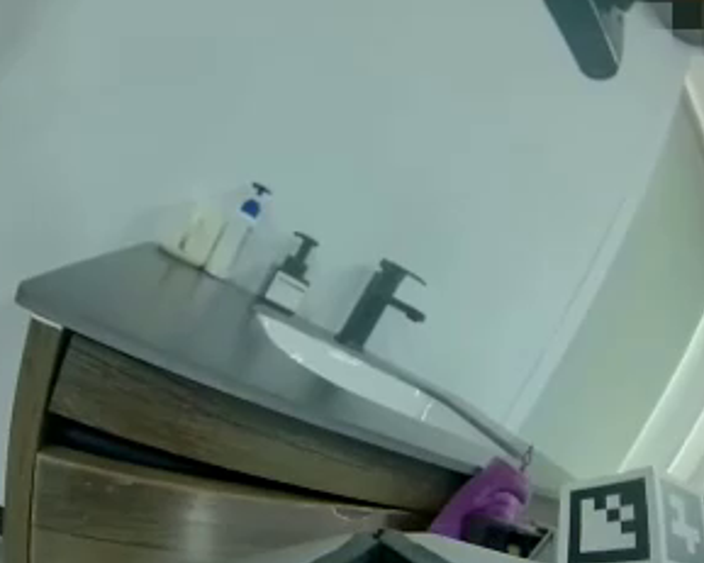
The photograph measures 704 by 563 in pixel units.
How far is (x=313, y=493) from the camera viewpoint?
26.1 cm

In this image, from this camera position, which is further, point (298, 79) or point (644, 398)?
point (644, 398)

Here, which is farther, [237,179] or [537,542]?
[237,179]

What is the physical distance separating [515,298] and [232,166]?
74.1cm

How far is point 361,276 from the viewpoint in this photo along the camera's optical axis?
76.0cm

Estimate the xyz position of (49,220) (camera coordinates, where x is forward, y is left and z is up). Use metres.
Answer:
(0.545, 0.515, 0.123)

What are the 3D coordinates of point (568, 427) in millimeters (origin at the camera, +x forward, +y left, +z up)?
(1171, -814, -524)

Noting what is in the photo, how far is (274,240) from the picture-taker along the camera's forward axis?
0.686 meters

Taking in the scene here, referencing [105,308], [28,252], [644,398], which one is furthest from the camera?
[644,398]

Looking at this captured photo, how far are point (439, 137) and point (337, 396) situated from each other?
0.657 meters

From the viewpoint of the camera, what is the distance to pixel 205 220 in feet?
1.896

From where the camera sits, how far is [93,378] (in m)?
0.183

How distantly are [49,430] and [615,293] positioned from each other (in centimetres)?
156.3

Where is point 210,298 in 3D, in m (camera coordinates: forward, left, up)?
(0.423, 0.167, -0.017)

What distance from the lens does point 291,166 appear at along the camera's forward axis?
2.226 ft

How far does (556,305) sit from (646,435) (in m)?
1.602

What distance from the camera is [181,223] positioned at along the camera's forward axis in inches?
22.25

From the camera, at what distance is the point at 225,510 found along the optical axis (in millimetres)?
224

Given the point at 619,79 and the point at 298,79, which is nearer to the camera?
the point at 298,79

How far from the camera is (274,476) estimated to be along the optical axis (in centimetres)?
23.5

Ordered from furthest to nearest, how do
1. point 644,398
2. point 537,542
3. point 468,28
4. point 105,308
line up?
point 644,398 > point 468,28 > point 537,542 > point 105,308

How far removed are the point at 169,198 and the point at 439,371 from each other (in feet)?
2.293

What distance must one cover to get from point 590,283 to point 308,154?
92.7 centimetres
